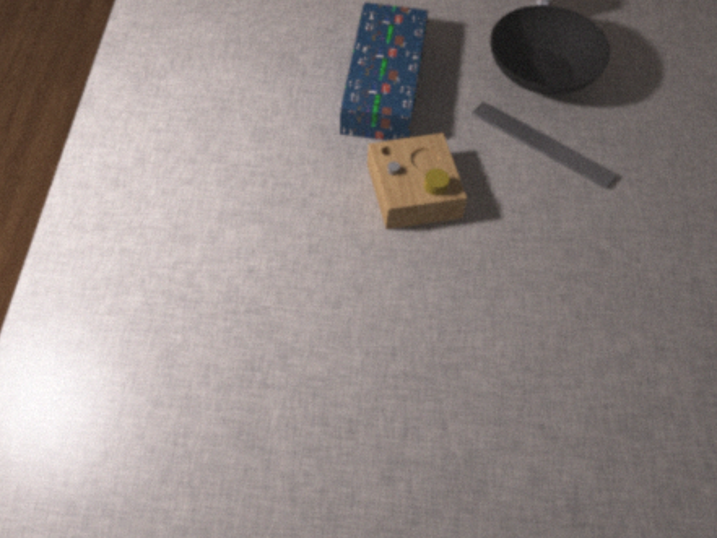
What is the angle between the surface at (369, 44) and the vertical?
90 degrees.

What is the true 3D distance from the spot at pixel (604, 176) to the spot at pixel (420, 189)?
220 mm.

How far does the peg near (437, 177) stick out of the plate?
15 mm.

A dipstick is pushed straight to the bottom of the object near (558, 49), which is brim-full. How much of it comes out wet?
43 mm.

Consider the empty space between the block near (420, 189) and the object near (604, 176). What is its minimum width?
74 mm.

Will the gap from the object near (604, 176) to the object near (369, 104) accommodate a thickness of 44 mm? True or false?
True.

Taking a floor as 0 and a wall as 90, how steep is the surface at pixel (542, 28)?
48 degrees.

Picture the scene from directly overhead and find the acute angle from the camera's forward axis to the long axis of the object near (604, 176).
56 degrees.

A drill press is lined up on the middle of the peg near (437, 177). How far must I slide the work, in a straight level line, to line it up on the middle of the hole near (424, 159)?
40 mm.

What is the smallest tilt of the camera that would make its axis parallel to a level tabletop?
56 degrees.

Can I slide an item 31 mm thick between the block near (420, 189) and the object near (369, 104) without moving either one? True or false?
False.

